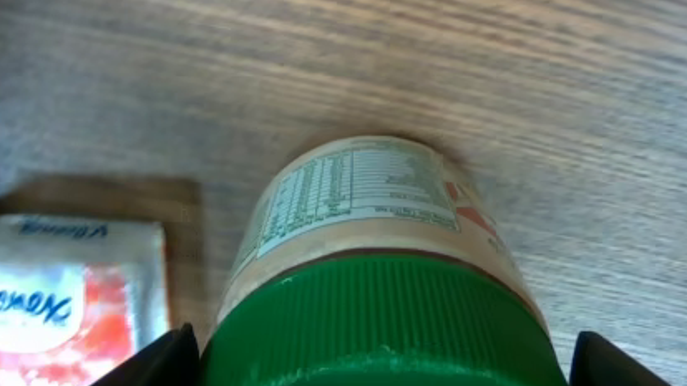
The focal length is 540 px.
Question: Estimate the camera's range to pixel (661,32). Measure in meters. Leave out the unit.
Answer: 0.127

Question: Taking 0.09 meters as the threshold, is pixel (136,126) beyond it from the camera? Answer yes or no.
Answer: yes

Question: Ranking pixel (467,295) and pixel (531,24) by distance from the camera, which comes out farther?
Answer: pixel (531,24)

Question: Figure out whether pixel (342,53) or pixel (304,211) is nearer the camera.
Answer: pixel (304,211)

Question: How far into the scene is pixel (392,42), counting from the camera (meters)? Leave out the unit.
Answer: 0.133

